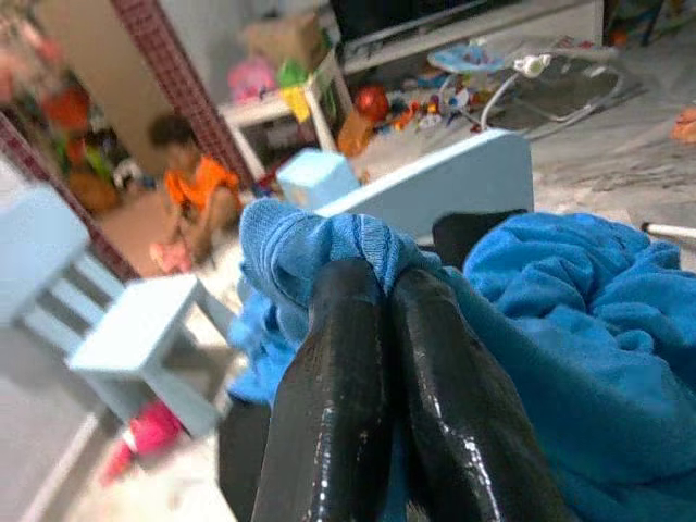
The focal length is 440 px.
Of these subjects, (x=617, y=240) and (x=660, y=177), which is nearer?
(x=617, y=240)

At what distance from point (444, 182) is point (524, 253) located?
0.246 metres

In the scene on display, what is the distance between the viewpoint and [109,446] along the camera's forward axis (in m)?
1.120

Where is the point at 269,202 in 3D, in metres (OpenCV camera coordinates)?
(-0.022, -0.015, 0.117)

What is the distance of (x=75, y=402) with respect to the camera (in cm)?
108.9

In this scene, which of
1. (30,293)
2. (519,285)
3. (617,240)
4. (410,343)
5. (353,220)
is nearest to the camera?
(410,343)

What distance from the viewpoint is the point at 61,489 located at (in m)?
1.016

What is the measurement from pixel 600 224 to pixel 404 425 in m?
0.286

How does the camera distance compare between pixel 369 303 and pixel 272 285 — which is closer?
pixel 369 303

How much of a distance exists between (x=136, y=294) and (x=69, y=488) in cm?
47.0

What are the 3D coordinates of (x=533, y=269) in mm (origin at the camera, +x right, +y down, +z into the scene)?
(90, 4, 219)

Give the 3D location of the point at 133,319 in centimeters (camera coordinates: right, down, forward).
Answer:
(-51.9, 13.9, 104.9)

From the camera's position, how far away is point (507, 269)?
0.785 ft

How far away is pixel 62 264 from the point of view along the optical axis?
1.032 metres

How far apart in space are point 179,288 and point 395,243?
3.522 ft

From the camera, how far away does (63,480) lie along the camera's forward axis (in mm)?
1023

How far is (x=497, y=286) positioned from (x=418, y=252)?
14.3cm

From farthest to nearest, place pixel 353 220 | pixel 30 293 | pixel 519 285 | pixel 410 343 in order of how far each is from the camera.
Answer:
pixel 30 293 → pixel 519 285 → pixel 353 220 → pixel 410 343

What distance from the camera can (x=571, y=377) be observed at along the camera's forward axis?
0.371 feet

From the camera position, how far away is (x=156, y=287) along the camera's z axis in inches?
43.92

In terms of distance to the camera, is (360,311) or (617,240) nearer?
(360,311)

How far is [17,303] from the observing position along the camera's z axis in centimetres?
95.2

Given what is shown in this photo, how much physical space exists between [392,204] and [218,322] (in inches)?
31.72
